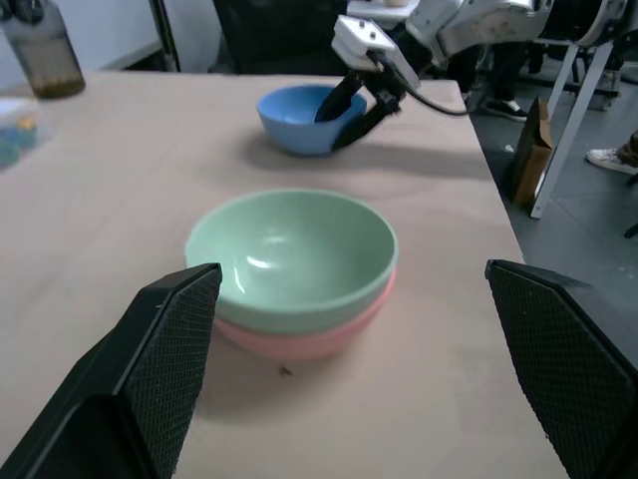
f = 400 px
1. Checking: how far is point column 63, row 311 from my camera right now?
Approximately 299 millimetres
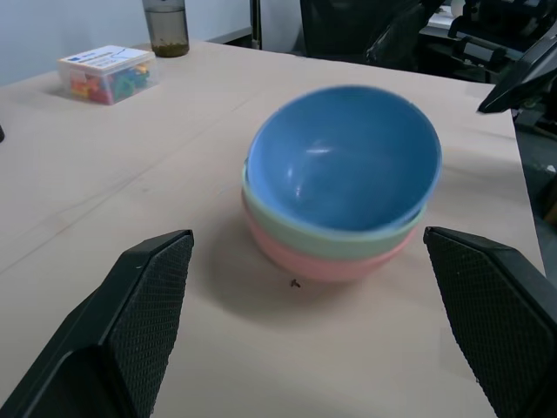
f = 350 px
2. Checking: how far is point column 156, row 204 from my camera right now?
Approximately 339 millimetres
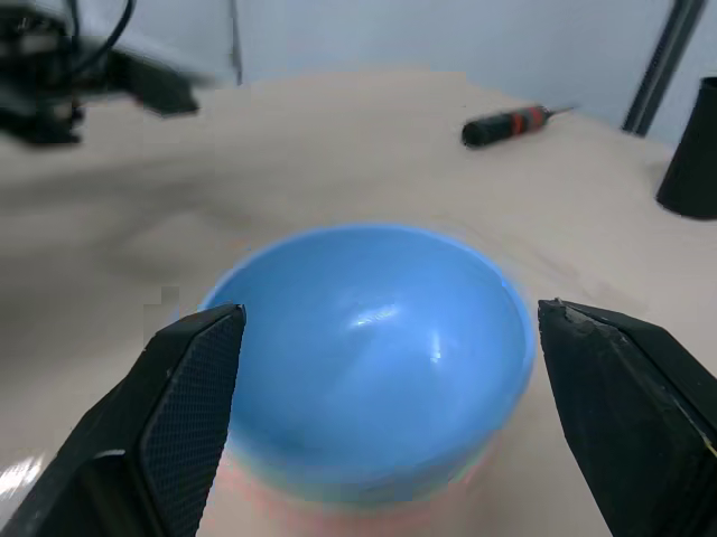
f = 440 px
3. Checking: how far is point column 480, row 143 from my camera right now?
Approximately 539 millimetres
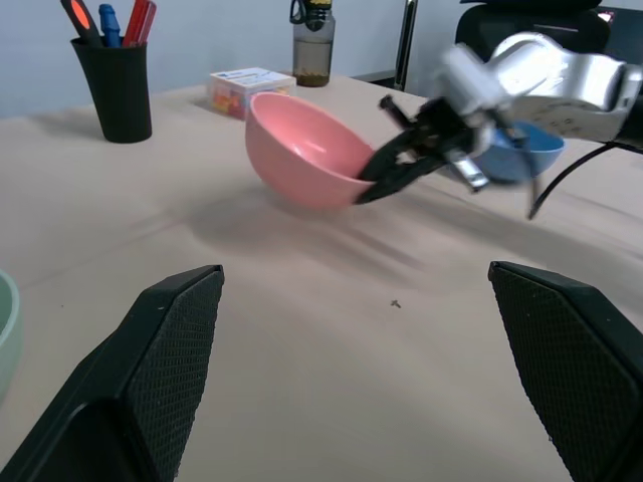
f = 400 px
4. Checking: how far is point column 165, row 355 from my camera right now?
Approximately 67 millimetres
